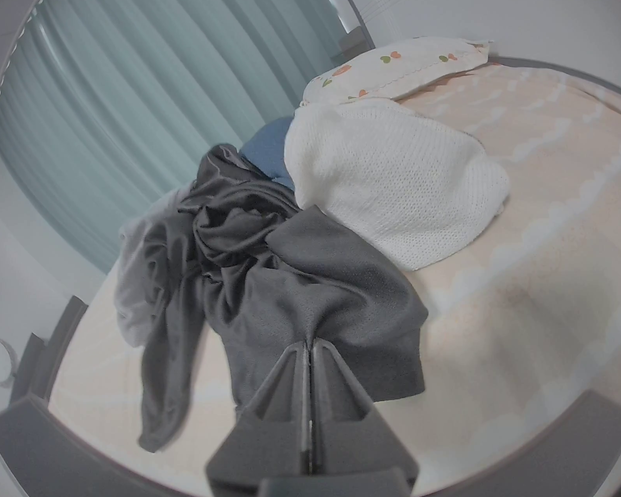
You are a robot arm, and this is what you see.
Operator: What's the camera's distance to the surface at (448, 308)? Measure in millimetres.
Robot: 94 millimetres
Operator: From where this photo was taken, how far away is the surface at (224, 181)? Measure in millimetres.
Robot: 190 millimetres
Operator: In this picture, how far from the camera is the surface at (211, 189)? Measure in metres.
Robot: 0.193 metres
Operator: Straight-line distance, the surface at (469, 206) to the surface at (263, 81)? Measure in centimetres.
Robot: 133.7 centimetres
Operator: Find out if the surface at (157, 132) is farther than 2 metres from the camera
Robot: No
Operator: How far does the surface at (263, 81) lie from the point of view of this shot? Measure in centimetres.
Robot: 95.5 centimetres
